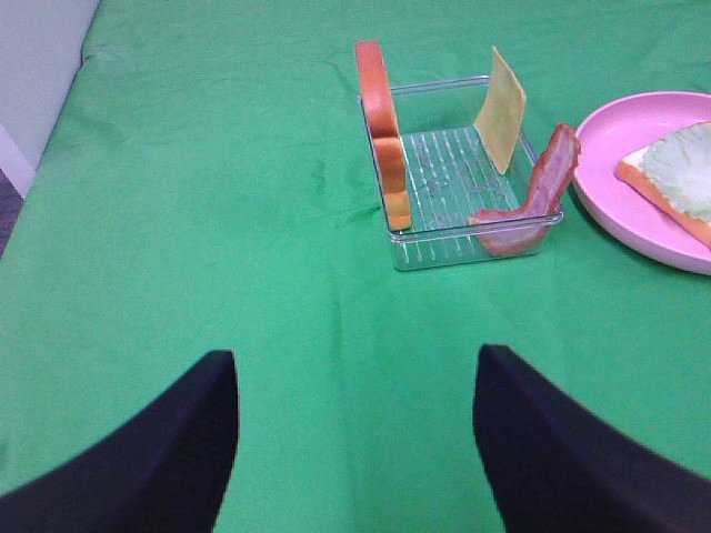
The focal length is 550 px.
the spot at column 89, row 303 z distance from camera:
44.3 cm
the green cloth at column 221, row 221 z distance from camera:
49.5 cm
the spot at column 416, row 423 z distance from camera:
36.2 cm
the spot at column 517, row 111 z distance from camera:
46.5 cm
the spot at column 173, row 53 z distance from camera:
69.0 cm
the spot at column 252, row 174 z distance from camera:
53.3 cm
